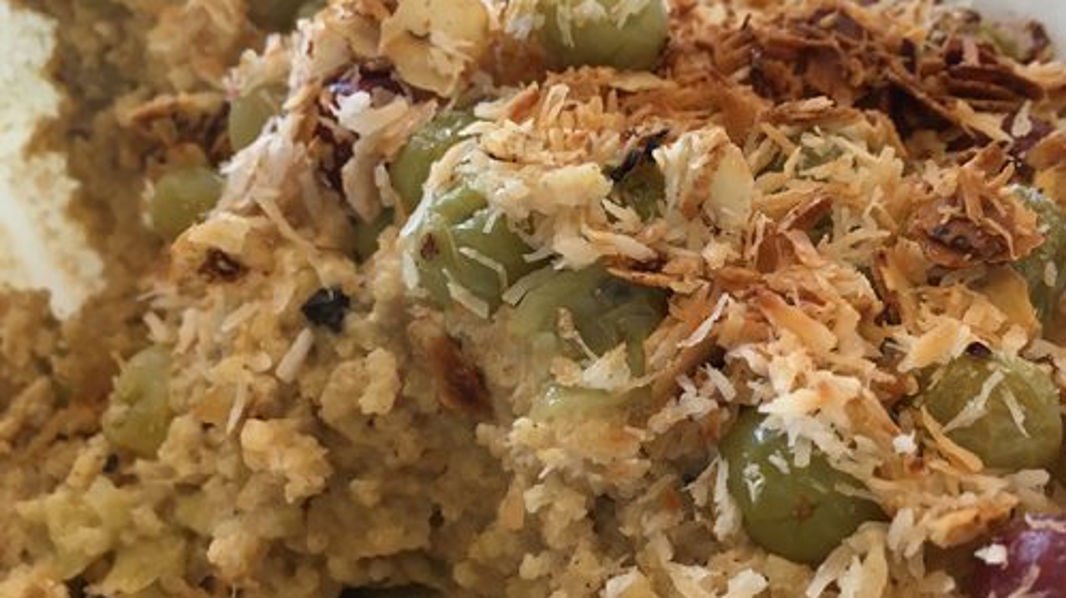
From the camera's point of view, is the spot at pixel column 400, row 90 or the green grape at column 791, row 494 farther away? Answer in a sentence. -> Of the green grape at column 791, row 494 and the spot at pixel column 400, row 90, the more remote from the camera is the spot at pixel column 400, row 90.
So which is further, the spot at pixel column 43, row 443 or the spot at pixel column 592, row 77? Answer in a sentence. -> Ranking the spot at pixel column 43, row 443 and the spot at pixel column 592, row 77 by depth, the farther comes out as the spot at pixel column 43, row 443.
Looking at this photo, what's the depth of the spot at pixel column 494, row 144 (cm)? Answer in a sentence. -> From where the picture was taken, the spot at pixel column 494, row 144 is about 25.1 cm away.
